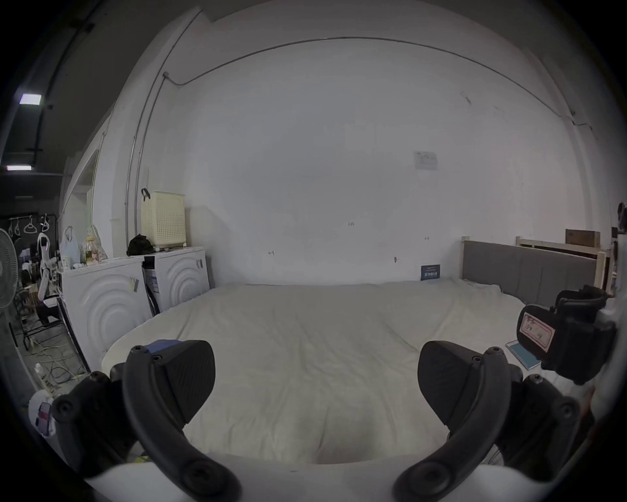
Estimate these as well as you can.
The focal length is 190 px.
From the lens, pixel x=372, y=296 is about 41.6 inches away.
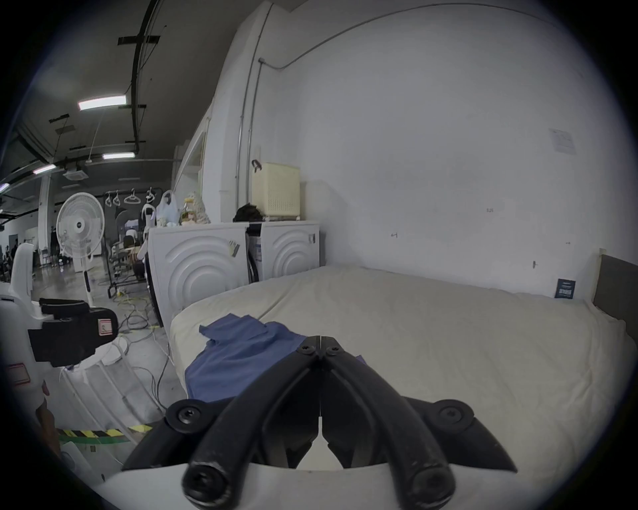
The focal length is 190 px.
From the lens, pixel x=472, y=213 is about 34.1 inches away.
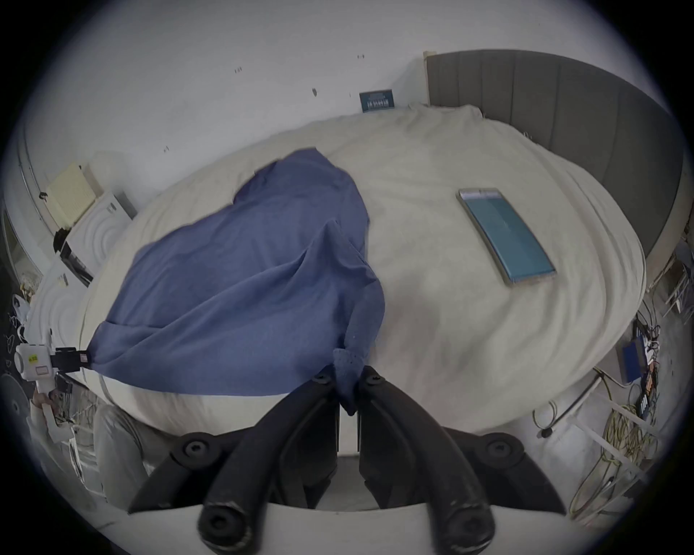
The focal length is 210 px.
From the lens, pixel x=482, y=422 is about 4.4 inches away.
